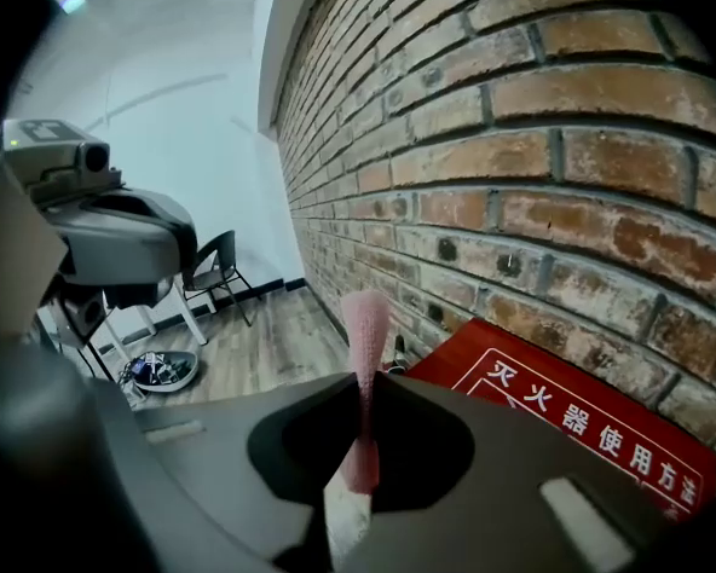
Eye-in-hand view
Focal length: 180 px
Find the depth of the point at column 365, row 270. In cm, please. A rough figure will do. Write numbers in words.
Fifty centimetres.
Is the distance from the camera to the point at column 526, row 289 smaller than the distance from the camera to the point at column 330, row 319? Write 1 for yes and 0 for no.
1
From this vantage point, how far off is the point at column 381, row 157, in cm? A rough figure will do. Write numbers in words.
Twenty-nine centimetres.
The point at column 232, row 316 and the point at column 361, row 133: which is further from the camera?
The point at column 232, row 316.
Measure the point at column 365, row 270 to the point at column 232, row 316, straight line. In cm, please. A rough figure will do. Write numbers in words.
One hundred forty-seven centimetres.
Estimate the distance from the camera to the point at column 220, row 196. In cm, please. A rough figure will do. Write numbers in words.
One hundred twenty-five centimetres.
